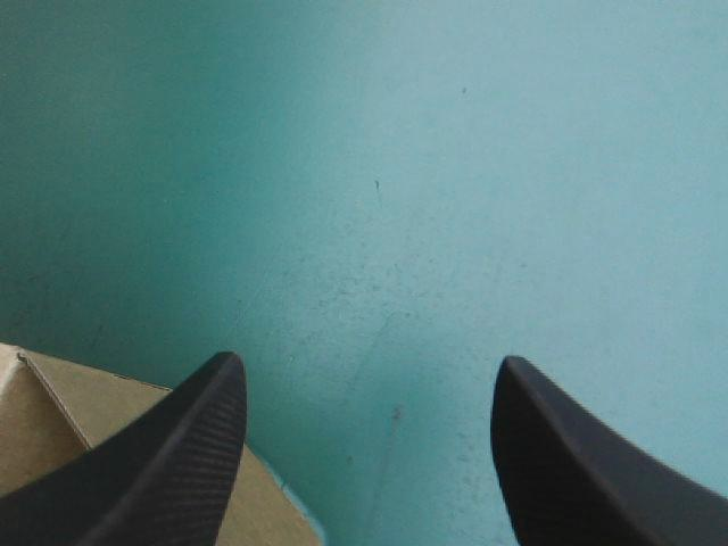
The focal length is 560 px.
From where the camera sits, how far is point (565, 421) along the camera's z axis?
9.2cm

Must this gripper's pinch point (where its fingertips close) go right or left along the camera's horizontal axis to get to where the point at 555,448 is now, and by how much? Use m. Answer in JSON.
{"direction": "right", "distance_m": 0.029}

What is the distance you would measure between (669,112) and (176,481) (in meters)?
0.390

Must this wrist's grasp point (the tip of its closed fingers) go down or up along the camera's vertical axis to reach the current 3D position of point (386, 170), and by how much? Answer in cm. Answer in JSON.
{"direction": "up", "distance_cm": 8.3}

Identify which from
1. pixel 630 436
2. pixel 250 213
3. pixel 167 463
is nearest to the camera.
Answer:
pixel 167 463

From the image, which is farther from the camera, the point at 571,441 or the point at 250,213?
the point at 250,213

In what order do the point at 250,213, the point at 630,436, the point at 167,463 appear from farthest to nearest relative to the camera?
the point at 250,213
the point at 630,436
the point at 167,463

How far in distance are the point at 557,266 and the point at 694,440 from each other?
12.3 cm

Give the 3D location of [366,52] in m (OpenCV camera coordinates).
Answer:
(0.003, -0.135, 0.393)

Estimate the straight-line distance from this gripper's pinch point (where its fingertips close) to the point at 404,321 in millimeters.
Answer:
229

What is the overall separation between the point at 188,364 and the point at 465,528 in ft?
0.624

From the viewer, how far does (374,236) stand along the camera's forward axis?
36.3cm

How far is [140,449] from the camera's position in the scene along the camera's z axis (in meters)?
0.081

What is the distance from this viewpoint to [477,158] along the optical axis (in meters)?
0.372

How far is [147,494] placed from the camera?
0.234ft

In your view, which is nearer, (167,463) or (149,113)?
(167,463)

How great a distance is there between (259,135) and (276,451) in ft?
0.668

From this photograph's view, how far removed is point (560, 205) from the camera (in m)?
0.362

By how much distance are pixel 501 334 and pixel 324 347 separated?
10.9 cm

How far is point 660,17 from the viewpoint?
389 mm

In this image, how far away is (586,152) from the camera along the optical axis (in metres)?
0.369

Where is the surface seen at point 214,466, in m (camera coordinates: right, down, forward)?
(-0.026, 0.039, 0.101)

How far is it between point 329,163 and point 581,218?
167 mm

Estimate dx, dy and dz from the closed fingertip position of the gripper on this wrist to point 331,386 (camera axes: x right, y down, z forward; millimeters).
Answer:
(-20, 53, 221)

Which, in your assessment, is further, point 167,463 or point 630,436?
point 630,436

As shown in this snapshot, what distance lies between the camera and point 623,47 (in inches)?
15.20

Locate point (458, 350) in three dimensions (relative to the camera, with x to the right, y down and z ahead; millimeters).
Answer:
(59, 64, 344)
